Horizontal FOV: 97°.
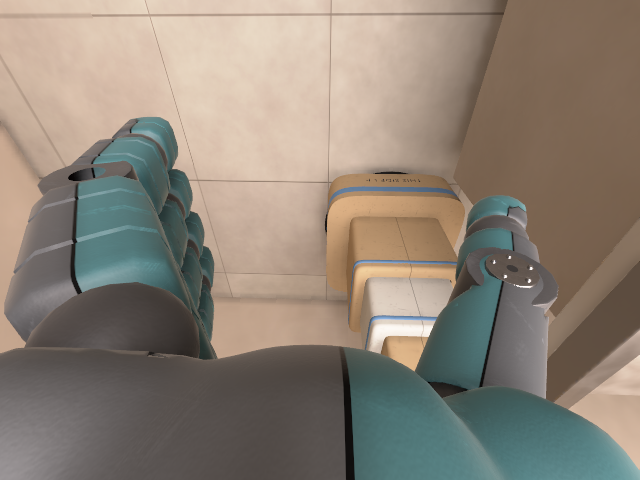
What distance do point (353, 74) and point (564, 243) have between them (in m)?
0.772

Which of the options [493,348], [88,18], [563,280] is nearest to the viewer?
[493,348]

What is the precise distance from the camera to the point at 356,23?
0.854m

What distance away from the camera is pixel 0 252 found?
1087 mm

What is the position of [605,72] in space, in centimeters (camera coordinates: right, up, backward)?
(44.2, 25.9, -43.9)

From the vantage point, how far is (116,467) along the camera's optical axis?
0.090ft

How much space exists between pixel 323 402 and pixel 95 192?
80 mm

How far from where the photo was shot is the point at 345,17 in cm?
84.6

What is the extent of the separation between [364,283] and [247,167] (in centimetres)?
67.3

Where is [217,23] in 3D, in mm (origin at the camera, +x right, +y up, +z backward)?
(-313, 662, -867)

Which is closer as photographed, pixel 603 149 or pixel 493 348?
pixel 493 348

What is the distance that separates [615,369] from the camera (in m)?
0.337

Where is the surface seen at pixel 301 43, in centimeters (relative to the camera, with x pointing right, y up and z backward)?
(-5.8, 61.7, -89.0)

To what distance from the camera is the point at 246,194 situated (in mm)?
1234

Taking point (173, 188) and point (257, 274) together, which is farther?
point (257, 274)

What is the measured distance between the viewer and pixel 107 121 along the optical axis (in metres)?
1.063

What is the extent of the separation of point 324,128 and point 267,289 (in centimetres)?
94.9

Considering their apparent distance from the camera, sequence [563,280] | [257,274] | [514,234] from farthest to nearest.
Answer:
[257,274] → [563,280] → [514,234]

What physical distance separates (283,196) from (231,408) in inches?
48.49

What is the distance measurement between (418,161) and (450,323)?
112.5 centimetres

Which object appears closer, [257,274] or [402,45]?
[402,45]

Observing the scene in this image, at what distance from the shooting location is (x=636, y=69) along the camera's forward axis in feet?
1.292

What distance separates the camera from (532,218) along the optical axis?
1.935ft
